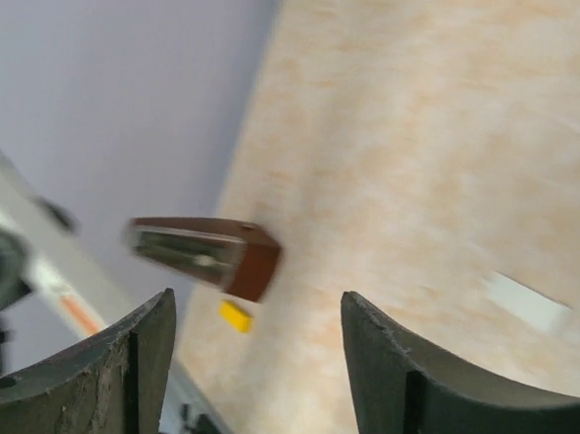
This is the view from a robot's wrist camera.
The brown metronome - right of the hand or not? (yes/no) no
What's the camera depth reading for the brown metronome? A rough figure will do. about 0.57 meters
